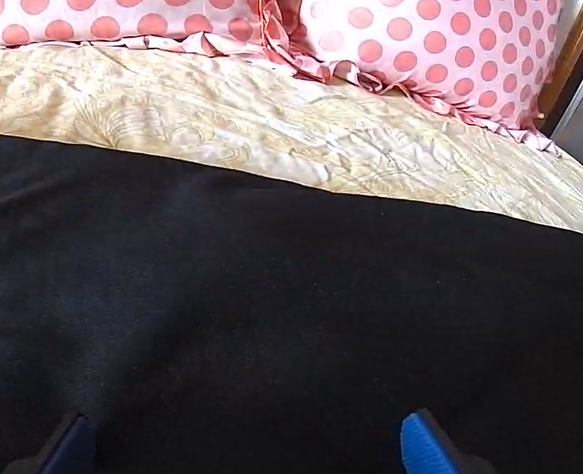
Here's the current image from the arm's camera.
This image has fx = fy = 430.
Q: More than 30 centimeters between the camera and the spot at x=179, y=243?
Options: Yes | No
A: No
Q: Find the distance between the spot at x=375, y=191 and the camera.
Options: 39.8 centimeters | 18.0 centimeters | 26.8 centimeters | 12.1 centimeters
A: 26.8 centimeters
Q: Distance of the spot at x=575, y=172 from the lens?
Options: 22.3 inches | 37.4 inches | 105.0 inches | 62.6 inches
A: 22.3 inches
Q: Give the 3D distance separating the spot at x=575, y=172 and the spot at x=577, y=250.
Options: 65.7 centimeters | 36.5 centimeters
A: 36.5 centimeters
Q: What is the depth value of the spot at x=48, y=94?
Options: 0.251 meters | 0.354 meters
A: 0.251 meters
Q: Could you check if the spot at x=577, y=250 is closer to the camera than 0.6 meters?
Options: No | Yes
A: Yes
